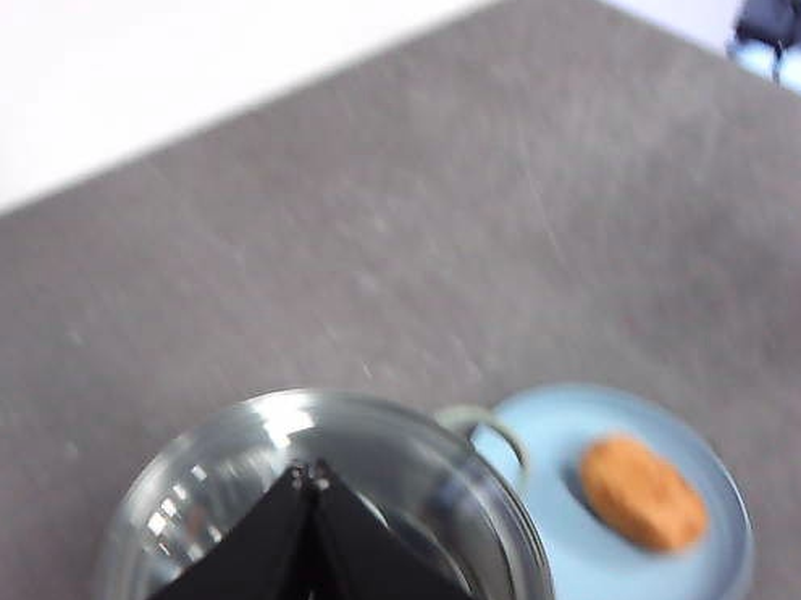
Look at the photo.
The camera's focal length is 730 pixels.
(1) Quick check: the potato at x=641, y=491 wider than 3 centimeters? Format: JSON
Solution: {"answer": true}
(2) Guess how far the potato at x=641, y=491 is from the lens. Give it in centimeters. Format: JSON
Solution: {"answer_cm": 51.7}
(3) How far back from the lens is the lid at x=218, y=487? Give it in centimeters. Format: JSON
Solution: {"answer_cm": 46.2}
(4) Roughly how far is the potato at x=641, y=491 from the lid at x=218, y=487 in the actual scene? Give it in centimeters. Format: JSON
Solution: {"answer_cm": 29.6}
